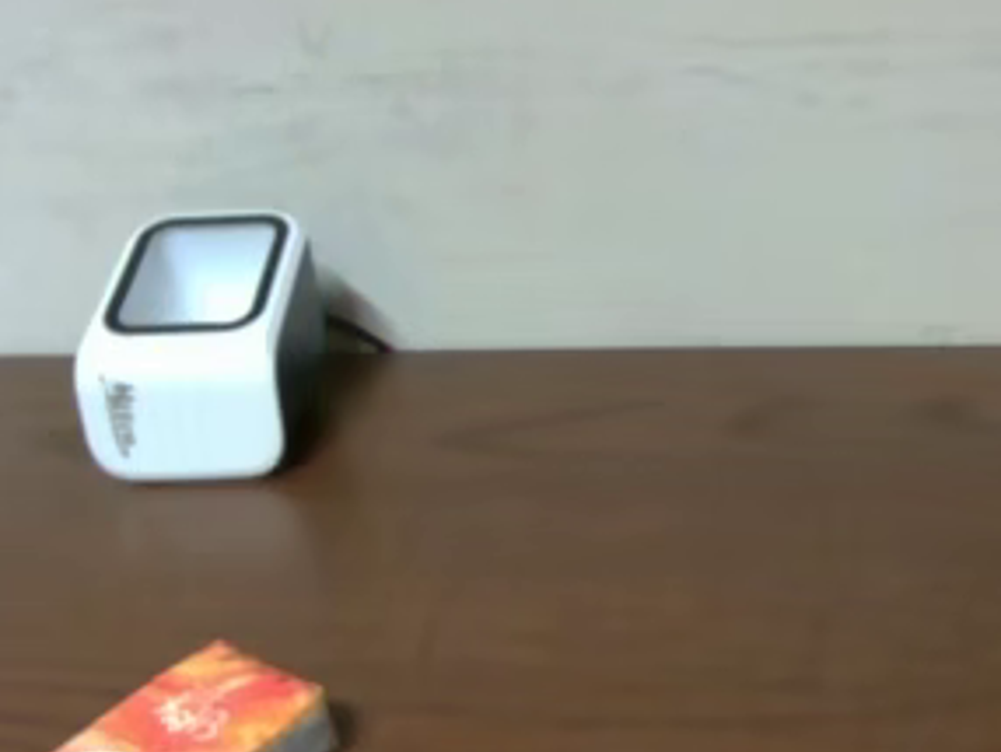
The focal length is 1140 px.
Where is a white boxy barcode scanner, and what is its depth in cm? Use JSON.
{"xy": [201, 344], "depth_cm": 47.6}
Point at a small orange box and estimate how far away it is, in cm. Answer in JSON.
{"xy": [194, 750], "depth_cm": 31.2}
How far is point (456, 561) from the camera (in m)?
0.438
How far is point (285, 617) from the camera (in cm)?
41.1
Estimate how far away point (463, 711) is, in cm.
36.3
